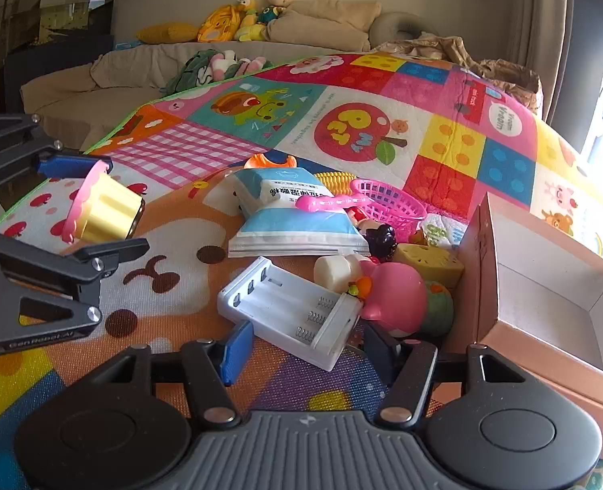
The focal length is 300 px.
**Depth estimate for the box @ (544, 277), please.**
24.7 cm

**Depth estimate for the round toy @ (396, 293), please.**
16.8 cm

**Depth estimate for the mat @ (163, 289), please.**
18.5 cm

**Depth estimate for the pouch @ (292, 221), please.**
21.1 cm

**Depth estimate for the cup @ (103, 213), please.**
14.8 cm

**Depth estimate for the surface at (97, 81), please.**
149.5 cm

